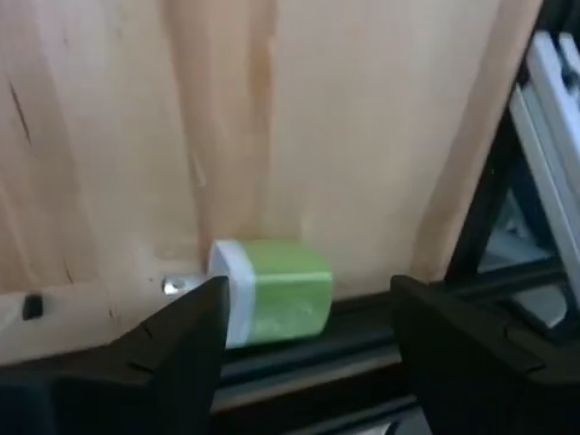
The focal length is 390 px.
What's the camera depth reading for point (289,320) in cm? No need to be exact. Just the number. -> 12
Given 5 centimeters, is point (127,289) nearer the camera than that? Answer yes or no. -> no
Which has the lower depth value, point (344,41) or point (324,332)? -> point (344,41)
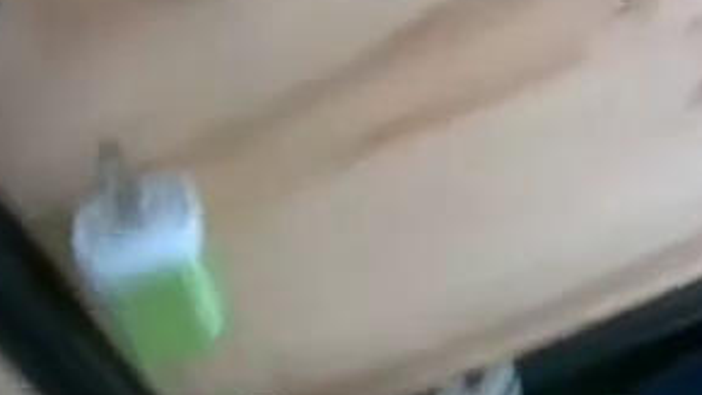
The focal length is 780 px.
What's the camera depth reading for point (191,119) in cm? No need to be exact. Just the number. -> 19
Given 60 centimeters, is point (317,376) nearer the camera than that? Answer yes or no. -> yes
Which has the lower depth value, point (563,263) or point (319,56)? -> point (319,56)
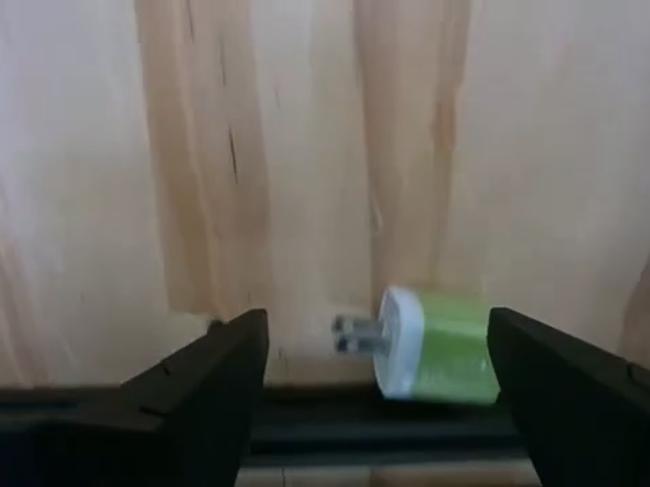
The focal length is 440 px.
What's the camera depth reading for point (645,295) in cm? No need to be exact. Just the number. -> 15
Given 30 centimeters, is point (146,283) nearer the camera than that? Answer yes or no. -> yes
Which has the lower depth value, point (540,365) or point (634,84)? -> point (540,365)
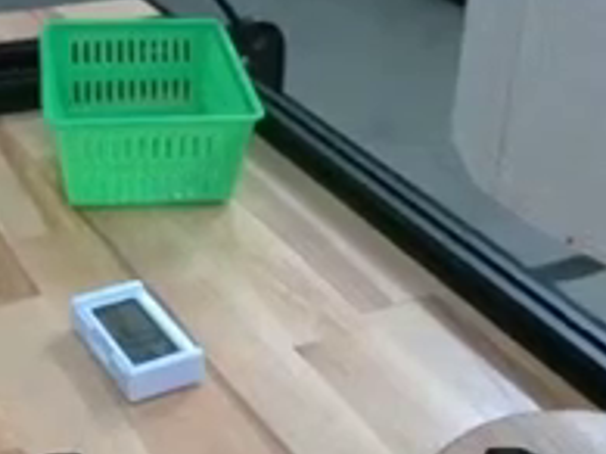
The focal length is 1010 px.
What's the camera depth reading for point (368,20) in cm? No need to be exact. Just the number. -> 337
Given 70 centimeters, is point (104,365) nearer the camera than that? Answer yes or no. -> yes
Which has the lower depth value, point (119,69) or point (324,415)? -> point (324,415)
